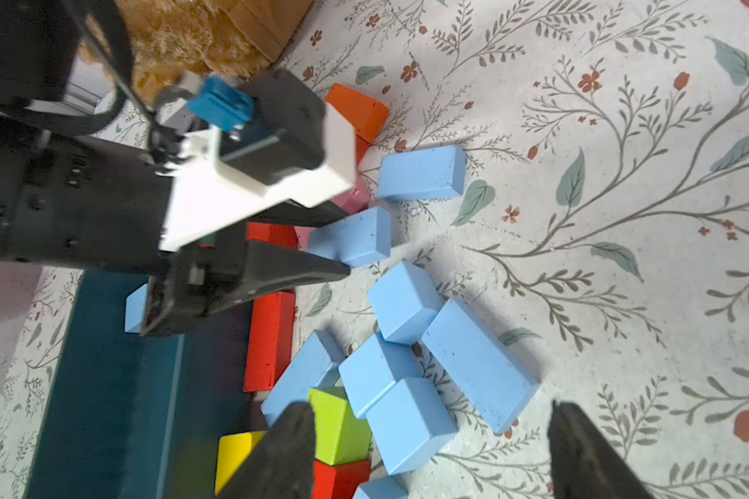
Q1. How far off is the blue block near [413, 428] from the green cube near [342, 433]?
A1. The estimated distance from the blue block near [413, 428] to the green cube near [342, 433] is 48 millimeters.

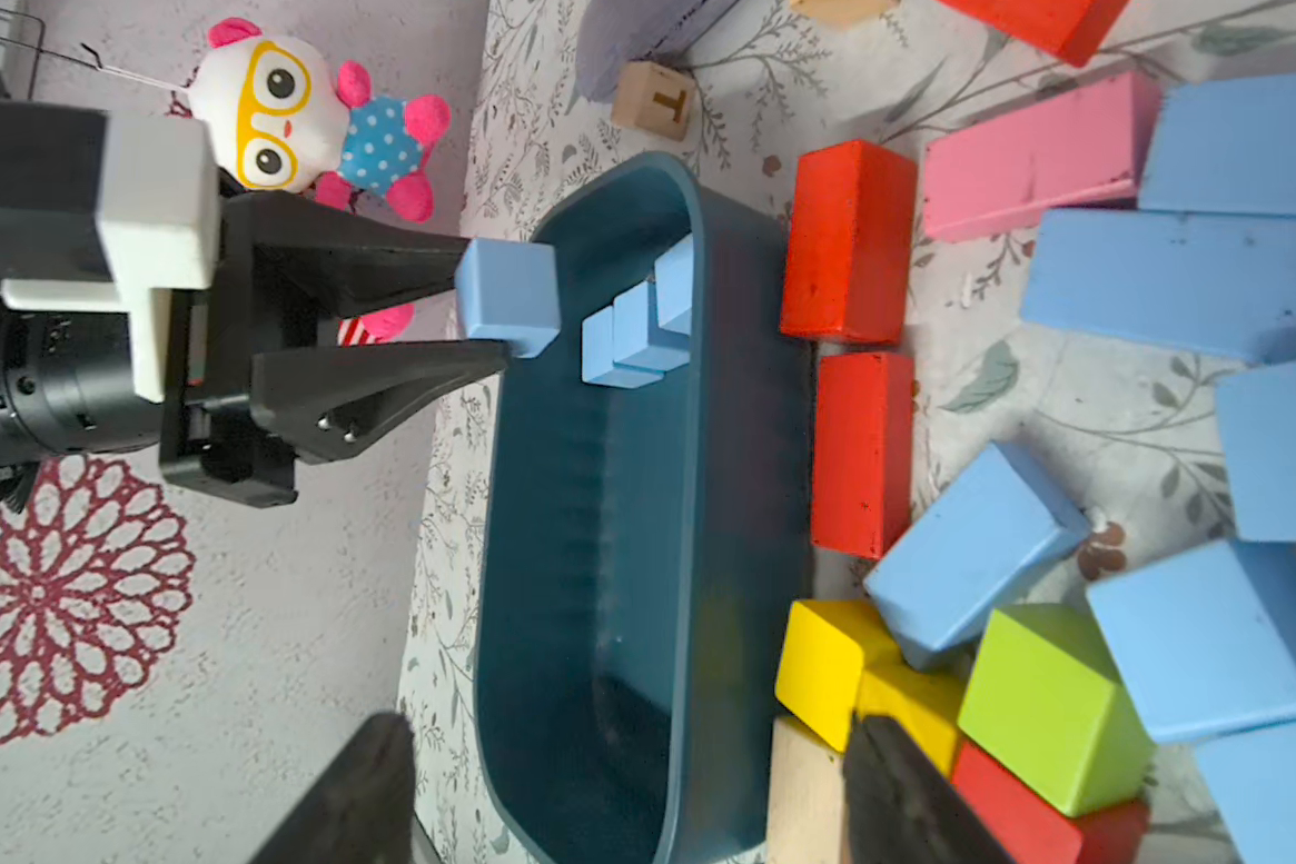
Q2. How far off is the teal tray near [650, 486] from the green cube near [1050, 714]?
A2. The estimated distance from the teal tray near [650, 486] to the green cube near [1050, 714] is 211 millimeters.

